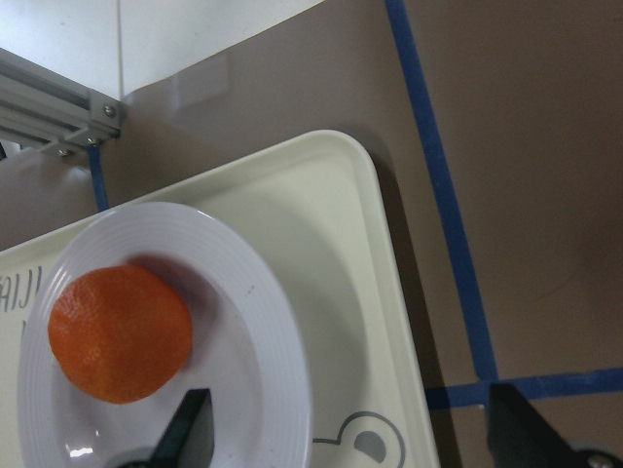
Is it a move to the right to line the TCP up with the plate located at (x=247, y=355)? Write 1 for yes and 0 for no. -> 0
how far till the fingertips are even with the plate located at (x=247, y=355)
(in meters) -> 0.107 m.
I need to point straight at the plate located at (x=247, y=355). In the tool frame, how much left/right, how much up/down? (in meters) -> Left by 0.052 m, down by 0.023 m.
